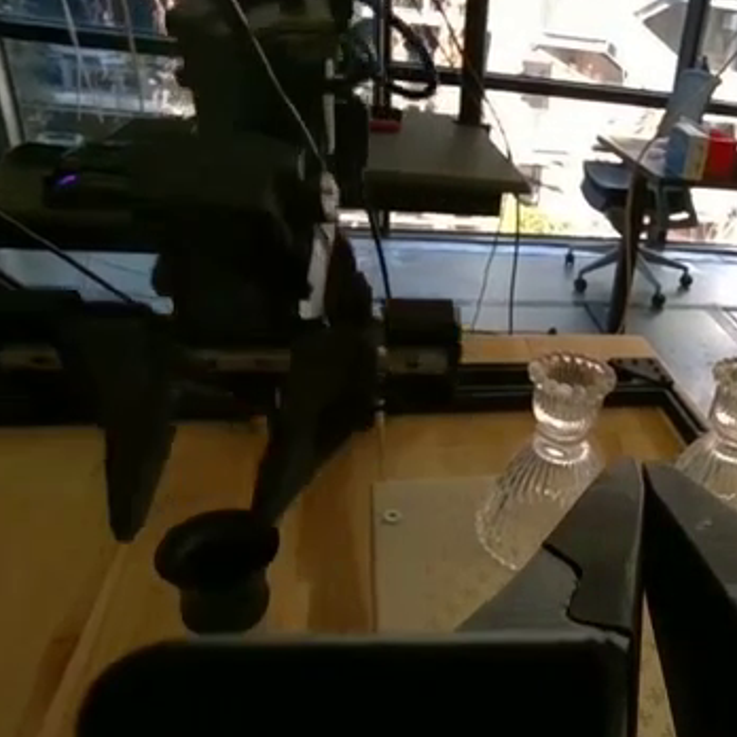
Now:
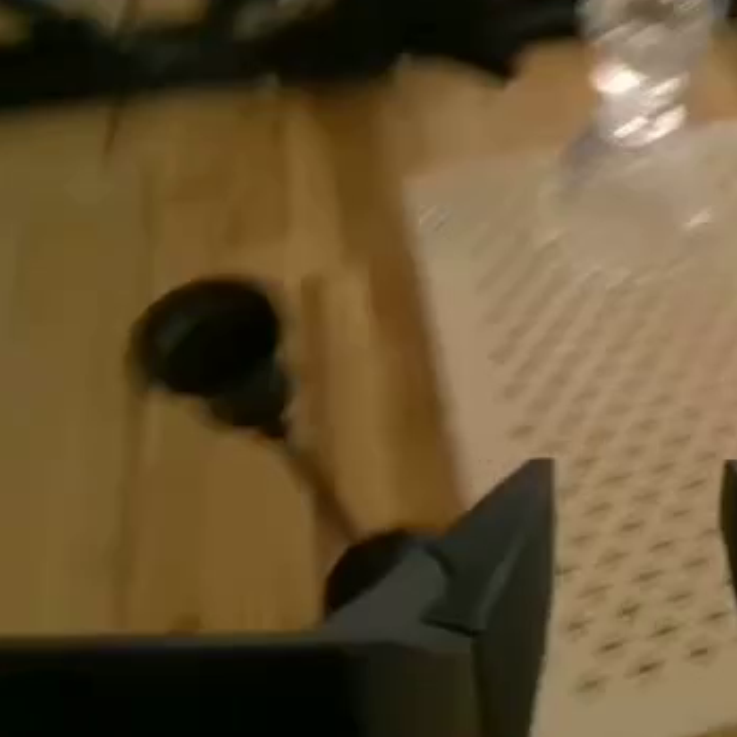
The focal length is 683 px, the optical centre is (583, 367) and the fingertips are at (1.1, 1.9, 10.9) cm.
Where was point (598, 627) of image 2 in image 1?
out of view
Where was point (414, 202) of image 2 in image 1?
[377, 501]
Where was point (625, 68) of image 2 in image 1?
[552, 408]
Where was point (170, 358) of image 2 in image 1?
[183, 561]
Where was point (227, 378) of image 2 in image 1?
[219, 583]
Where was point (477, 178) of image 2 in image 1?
[431, 486]
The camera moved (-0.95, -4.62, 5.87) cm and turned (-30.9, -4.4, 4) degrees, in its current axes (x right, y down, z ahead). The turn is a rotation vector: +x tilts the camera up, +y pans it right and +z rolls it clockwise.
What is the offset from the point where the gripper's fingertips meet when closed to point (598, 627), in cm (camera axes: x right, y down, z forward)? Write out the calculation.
Match in image 1: out of view, so can't triangulate
Estimated depth ~ 19.3 cm
Right of the camera = (x - centre x) * depth / focal length = (598 - 583) * 19.3 / 683 = 0.4 cm
Down from the camera = (y - centre y) * depth / focal length = (627 - 367) * 19.3 / 683 = 7.3 cm
From the fingertips = (right, down, depth) - fingertips = (0.4, 7.3, 19.3) - (1.1, 1.9, 10.9) = (-0.7, 5.4, 8.4) cm
Would the fingertips close on that exact spot? no
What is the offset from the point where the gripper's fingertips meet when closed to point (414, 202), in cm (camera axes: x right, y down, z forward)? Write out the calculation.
Match in image 1: (377, 501)
Lens distortion: small
Without the rotation = (377, 501) rotated by (30.9, 4.4, -4) degrees = (424, 135)
Parallax in y = 135 - 202 = -67 px
Pixels from centre = 135 - 367 = -232 px
Depth = (focal length * move down - pixels from centre * move ahead) / parallax = (683 * (-4.62) - (-232) * 5.87) / (-67) = (-3155.46 - (-1361.84)) / (-67) = -1793.62 / (-67) = 26.8 cm
Right of the camera = (x - centre x) * depth / focal length = (414 - 583) * 26.8 / 683 = -6.6 cm
Down from the camera = (y - centre y) * depth / focal length = (202 - 367) * 26.8 / 683 = -6.5 cm
From the fingertips = (right, down, depth) - fingertips = (-6.6, -6.5, 26.8) - (1.1, 1.9, 10.9) = (-7.7, -8.4, 15.9) cm
Would the fingertips close on that exact spot? no
